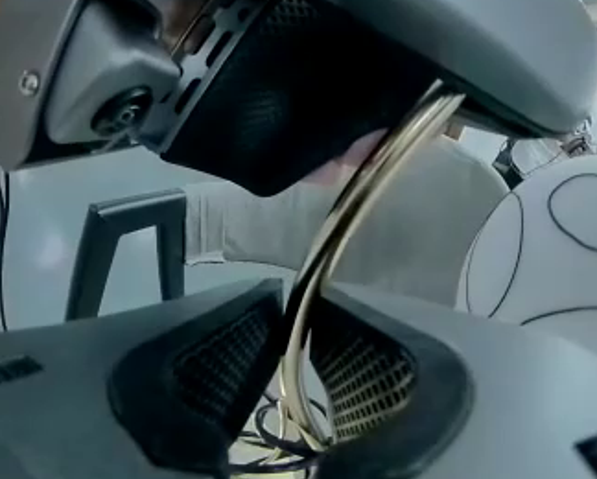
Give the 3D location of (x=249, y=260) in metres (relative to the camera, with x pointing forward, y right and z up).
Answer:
(0.411, -0.069, -0.032)

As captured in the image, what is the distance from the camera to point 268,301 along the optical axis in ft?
0.275

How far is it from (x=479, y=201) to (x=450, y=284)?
12.0 centimetres

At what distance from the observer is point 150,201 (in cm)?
25.8

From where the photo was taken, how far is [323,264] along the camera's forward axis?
7.9 centimetres

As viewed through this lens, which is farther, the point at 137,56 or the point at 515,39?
the point at 137,56

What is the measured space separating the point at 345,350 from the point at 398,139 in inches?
2.29

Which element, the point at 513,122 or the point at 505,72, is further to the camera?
the point at 513,122

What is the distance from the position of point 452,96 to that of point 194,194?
29.3cm

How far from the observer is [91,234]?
22.0 cm

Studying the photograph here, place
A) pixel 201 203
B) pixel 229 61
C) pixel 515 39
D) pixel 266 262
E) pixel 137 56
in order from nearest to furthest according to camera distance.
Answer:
pixel 515 39 < pixel 137 56 < pixel 229 61 < pixel 201 203 < pixel 266 262

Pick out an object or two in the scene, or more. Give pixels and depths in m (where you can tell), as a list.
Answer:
- stem (347, 221): 0.072 m
- globe (596, 260)

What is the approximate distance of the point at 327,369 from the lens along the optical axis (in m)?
0.091

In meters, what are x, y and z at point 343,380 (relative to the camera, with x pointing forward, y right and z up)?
(0.085, 0.013, -0.042)

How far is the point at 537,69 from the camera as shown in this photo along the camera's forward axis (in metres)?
0.042

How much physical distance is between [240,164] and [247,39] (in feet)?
0.159

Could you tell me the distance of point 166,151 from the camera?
0.102 meters

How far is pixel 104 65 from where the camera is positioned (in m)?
0.056
